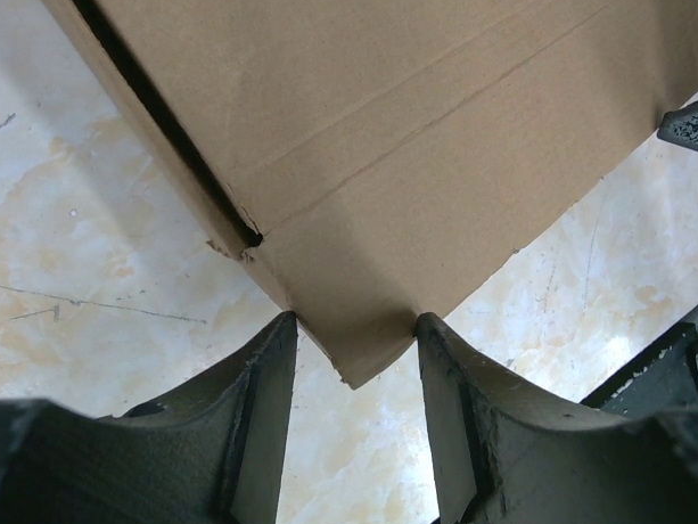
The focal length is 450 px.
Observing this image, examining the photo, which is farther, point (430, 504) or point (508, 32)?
point (430, 504)

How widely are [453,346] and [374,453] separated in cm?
16.1

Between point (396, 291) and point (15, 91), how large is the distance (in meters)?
0.157

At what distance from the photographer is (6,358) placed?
6.76 inches

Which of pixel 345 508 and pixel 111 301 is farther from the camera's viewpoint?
pixel 345 508

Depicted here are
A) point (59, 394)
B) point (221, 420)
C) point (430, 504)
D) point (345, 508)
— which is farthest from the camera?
point (430, 504)

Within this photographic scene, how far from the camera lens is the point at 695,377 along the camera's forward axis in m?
0.373

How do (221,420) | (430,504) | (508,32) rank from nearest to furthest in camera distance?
1. (221,420)
2. (508,32)
3. (430,504)

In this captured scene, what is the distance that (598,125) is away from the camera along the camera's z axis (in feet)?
0.585

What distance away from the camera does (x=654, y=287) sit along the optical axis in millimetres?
344

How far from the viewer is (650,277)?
13.40 inches

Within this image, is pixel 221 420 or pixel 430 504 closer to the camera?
pixel 221 420

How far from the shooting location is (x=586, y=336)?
315 millimetres

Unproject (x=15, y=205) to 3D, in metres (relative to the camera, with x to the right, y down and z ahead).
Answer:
(-0.125, -0.021, 0.168)

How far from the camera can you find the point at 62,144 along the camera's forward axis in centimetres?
17.2

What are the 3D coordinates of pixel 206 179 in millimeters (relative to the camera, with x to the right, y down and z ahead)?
(-44, -25, 138)

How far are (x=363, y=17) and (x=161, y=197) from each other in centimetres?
10.9

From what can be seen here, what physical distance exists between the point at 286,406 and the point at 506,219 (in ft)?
0.331

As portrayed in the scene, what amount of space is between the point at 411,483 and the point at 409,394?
0.184 ft

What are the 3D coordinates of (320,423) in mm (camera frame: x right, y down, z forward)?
(-15, 84, 231)

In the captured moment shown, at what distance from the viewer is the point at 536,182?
0.166 m

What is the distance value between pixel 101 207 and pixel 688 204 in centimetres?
41.4

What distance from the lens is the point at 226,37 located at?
125mm
